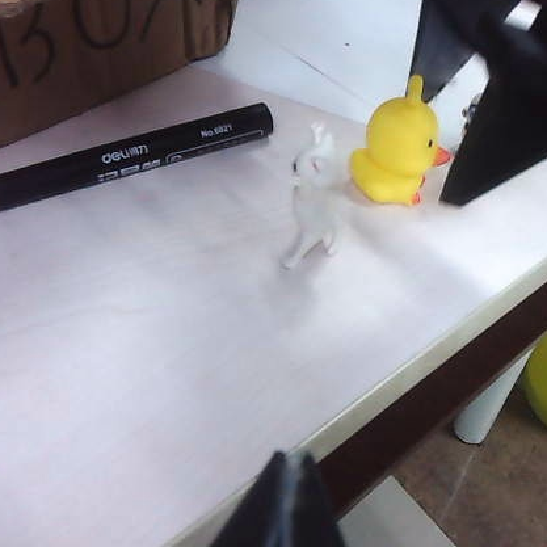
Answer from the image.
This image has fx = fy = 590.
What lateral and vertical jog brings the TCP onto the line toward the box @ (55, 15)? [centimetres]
left by 13.3 centimeters, then up by 3.3 centimeters

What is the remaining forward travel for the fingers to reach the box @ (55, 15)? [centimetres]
22.9 centimeters

